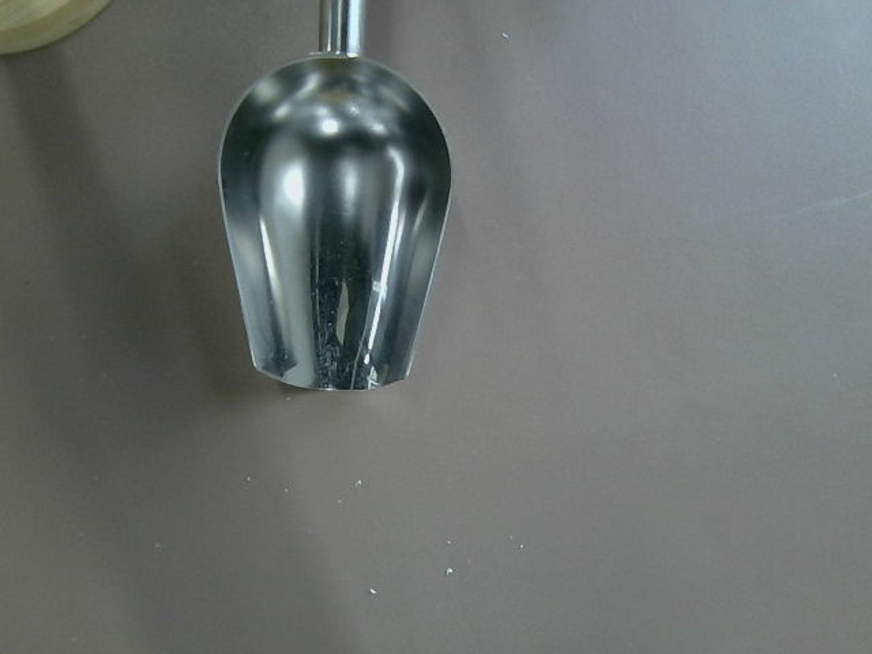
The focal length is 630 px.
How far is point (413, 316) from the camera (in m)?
0.286
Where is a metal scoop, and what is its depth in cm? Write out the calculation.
Position in the image: (334, 173)
Edge pixels: (222, 194), (448, 194)
Size in the image = 448 - 222 = 226 px
Actual size ≈ 9.5 cm
Distance = focal length · actual size / size in the image = 630 · 9.5 / 226 = 26.5 cm
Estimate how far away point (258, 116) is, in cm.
25.7
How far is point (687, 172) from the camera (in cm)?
31.5
